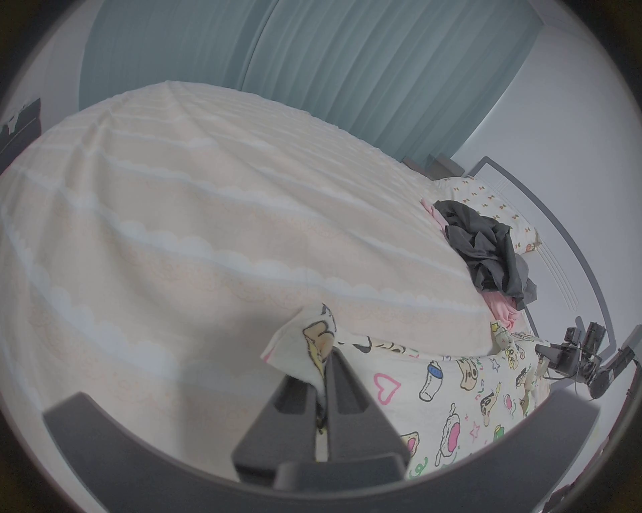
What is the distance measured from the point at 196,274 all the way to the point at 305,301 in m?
0.08

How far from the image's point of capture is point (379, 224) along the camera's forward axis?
0.25 meters

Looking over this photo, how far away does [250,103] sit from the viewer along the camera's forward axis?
456 mm

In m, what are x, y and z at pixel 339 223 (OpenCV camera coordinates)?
(0.022, -0.038, 0.199)

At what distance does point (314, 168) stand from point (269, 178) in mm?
108

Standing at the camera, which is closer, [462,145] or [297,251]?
[297,251]

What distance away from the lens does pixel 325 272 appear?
146mm

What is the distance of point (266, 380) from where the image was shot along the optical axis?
7.8cm

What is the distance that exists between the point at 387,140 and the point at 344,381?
4.792 ft

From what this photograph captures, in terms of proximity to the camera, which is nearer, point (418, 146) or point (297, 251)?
point (297, 251)

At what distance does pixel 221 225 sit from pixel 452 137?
1.80 m

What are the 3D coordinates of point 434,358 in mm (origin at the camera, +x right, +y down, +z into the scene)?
(104, 93, 127)

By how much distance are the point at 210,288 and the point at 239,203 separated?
87 mm

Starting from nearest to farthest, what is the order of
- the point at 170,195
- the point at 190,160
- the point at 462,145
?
the point at 170,195
the point at 190,160
the point at 462,145

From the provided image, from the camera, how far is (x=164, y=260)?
0.09m

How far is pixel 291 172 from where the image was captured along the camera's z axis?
0.23m

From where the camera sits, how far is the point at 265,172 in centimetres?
20.0

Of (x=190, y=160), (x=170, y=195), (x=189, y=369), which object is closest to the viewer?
(x=189, y=369)

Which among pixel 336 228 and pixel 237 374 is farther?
pixel 336 228

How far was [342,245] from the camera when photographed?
0.18 meters

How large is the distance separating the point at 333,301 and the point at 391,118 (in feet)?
4.54

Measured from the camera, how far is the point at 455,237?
0.37 metres

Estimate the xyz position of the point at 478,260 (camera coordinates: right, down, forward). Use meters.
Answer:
(0.380, 0.009, 0.325)
